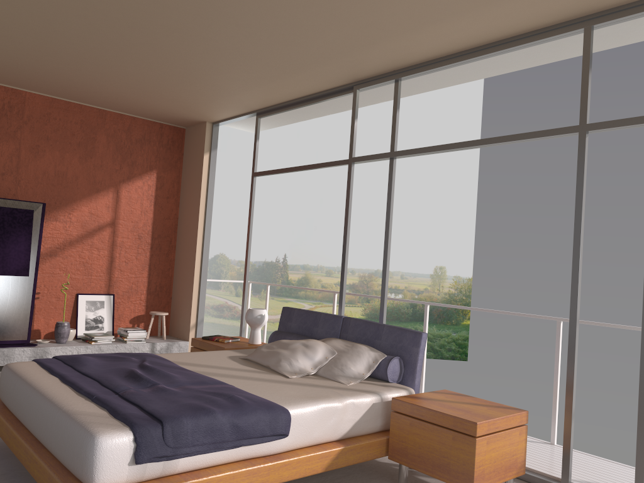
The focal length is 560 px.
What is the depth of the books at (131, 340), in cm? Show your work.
Edges: (116, 339), (145, 340)
True size ≈ 36.0 cm
Apparent size = √((145 - 116)² + (340 - 339)²) = 29 px
Depth = focal length · true size / apparent size = 560 · 36.0 / 29 = 695.2 cm
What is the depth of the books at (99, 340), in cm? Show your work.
Edges: (81, 339), (115, 340)
True size ≈ 40.4 cm
Apparent size = √((115 - 81)² + (340 - 339)²) = 34 px
Depth = focal length · true size / apparent size = 560 · 40.4 / 34 = 665.4 cm
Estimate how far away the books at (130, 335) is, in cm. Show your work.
Edges: (118, 334), (146, 332)
True size ≈ 34.4 cm
Apparent size = √((146 - 118)² + (334 - 332)²) = 28 px
Depth = focal length · true size / apparent size = 560 · 34.4 / 28 = 688.0 cm
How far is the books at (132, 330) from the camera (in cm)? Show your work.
Edges: (117, 329), (146, 330)
True size ≈ 36.1 cm
Apparent size = √((146 - 117)² + (330 - 329)²) = 29 px
Depth = focal length · true size / apparent size = 560 · 36.1 / 29 = 697.1 cm
